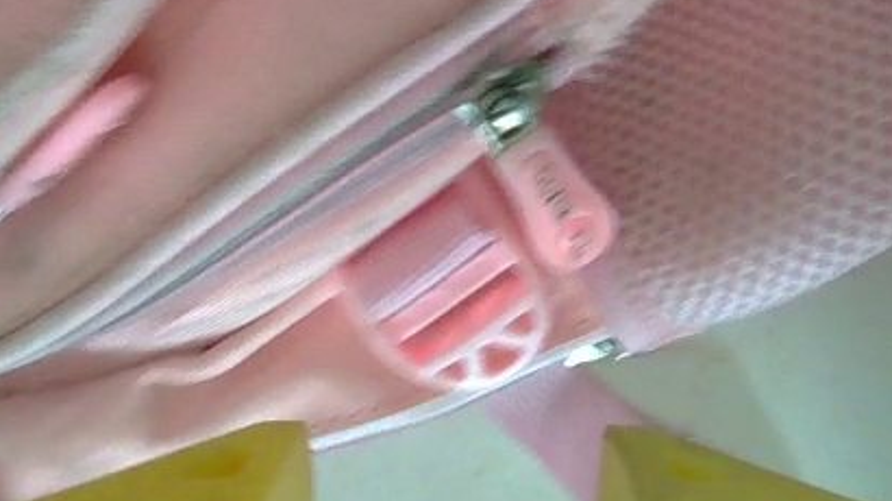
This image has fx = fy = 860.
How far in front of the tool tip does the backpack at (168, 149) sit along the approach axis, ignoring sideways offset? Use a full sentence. The along-axis distance from the fingertips to the backpack at (168, 149) works out to 5.6 cm.
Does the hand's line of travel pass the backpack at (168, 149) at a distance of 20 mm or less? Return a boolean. false
